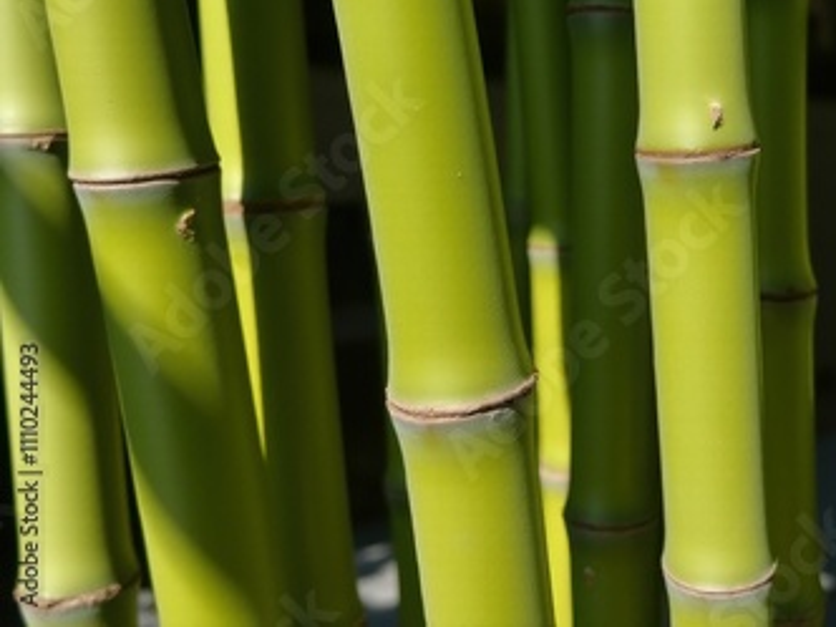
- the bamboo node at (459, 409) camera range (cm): 64.7
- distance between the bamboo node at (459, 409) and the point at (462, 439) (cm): 1.3
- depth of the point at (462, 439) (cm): 65.3
